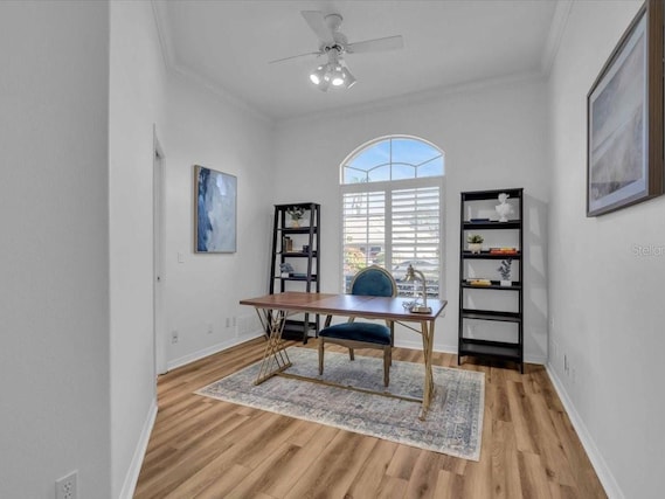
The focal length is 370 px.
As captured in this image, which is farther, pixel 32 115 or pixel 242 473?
pixel 242 473

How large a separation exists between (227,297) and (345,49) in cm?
290

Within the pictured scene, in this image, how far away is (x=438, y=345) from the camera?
427 cm

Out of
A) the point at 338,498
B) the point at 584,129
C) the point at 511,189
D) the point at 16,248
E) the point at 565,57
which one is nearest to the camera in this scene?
the point at 16,248

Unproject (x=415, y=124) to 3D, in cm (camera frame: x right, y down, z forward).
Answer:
(99, -151, 446)

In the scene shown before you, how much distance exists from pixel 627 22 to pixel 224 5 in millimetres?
2496

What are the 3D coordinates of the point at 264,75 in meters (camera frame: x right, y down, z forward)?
(-0.72, -1.85, 3.84)

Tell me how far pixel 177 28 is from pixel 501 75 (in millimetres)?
3237

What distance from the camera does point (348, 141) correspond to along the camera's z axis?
4795 millimetres

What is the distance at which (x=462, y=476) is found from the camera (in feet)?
6.25

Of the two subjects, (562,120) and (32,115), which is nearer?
(32,115)

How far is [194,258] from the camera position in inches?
150

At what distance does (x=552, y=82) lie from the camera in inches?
141

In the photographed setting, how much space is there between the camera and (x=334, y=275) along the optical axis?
4846mm

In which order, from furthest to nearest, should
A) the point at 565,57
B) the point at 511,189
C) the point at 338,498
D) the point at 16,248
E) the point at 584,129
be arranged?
the point at 511,189, the point at 565,57, the point at 584,129, the point at 338,498, the point at 16,248

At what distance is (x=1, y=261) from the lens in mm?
1098

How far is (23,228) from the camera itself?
1152 mm

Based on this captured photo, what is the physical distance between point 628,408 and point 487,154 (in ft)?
10.1

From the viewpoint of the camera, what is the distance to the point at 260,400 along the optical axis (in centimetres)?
280

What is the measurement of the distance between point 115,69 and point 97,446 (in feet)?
5.07

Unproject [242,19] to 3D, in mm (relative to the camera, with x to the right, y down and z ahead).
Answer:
(-721, -1834, 2879)

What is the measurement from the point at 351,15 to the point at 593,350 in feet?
9.30

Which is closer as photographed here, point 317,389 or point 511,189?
point 317,389
